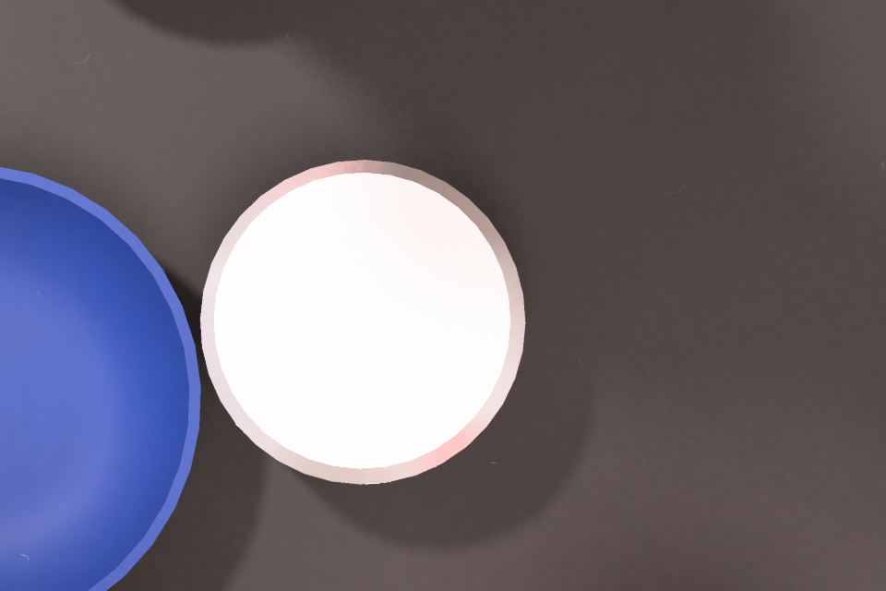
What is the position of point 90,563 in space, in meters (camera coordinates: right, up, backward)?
(-0.093, -0.071, -0.549)

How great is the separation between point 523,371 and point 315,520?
70mm

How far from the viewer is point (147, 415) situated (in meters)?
0.56

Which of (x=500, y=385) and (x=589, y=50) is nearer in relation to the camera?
(x=500, y=385)

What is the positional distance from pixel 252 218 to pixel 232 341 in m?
0.03

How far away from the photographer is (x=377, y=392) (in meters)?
0.54

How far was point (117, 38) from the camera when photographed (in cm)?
57.9

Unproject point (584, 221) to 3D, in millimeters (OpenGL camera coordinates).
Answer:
(39, 21, -574)

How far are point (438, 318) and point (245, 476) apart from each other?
0.08 m

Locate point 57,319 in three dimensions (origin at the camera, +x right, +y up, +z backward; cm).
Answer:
(-10.6, -0.6, -56.8)

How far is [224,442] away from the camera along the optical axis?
22.40 inches

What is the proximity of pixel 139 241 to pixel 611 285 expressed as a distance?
0.13m

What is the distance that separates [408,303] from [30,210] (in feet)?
0.35

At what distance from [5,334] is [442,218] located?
127mm

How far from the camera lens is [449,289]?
1.763ft

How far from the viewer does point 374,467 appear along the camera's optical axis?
533mm

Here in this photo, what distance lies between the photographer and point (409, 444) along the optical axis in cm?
53.4

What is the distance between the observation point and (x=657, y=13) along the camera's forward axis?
1.900 feet

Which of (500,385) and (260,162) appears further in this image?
(260,162)

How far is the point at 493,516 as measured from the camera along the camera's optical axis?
567mm
